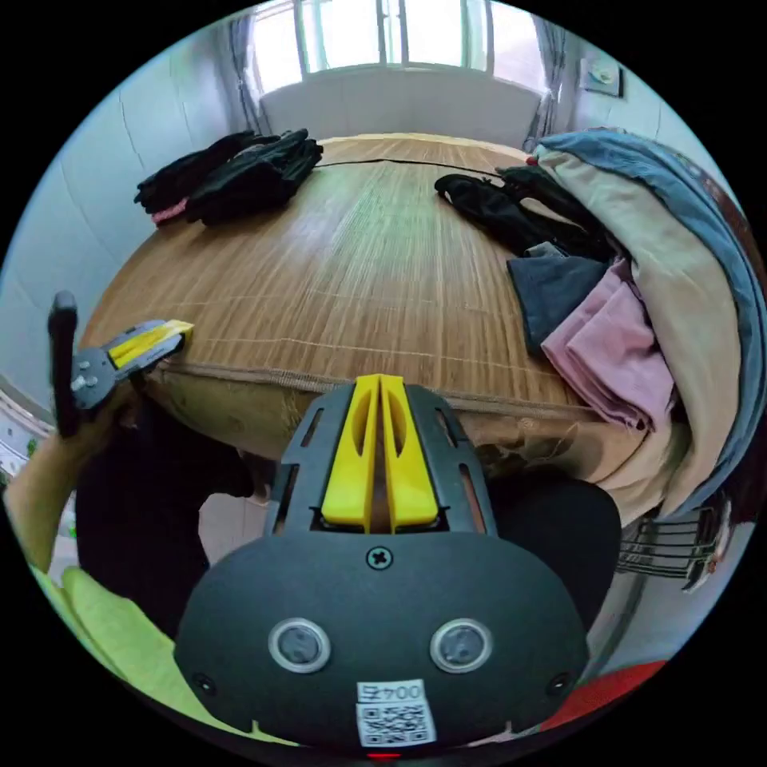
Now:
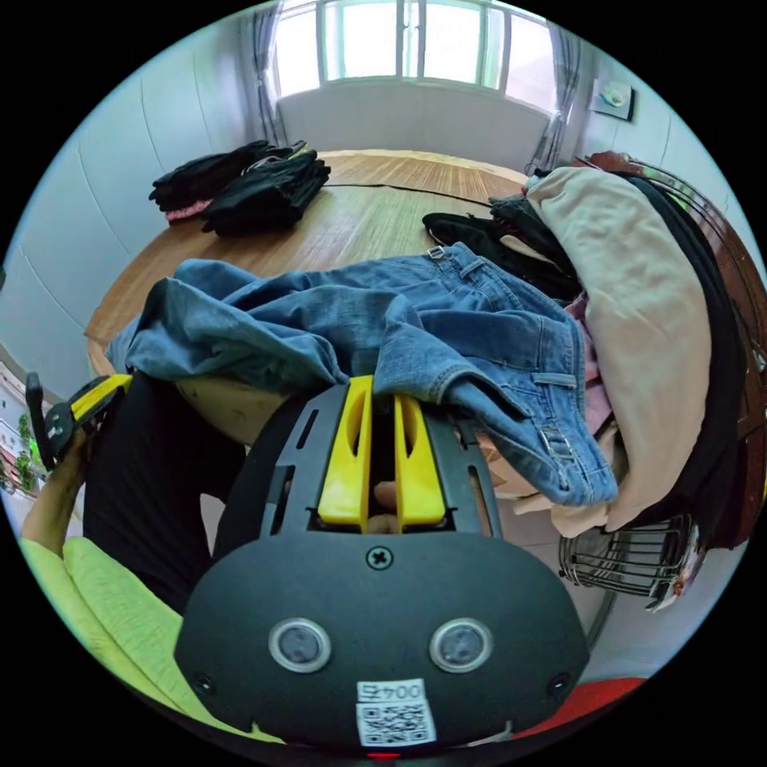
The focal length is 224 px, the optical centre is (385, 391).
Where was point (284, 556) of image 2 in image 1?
on the gripper
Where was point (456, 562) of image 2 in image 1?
on the gripper
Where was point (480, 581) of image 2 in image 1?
on the gripper
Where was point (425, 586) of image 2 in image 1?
on the gripper
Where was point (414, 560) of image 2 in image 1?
on the gripper
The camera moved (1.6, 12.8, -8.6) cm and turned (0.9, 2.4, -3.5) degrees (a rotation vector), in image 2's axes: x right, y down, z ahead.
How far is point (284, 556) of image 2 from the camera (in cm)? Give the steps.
Match in image 1: it moves with the camera, so can't triangulate
Depth ≈ 4.5 cm
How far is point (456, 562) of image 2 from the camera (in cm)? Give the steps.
Match in image 1: it moves with the camera, so can't triangulate
Depth ≈ 4.5 cm
